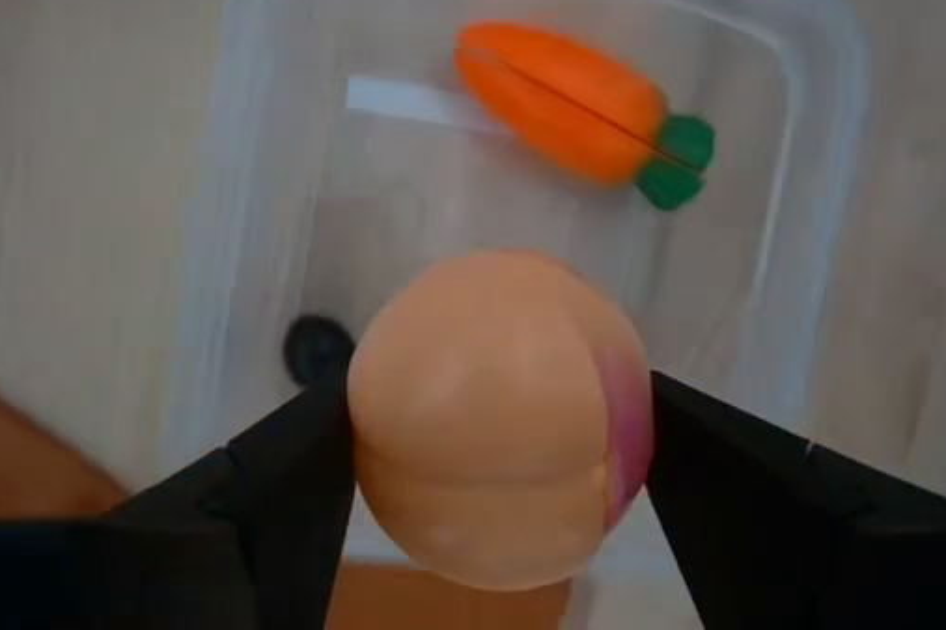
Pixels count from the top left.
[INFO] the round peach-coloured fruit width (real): 1.7 inches
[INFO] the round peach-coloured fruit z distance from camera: 3.1 inches
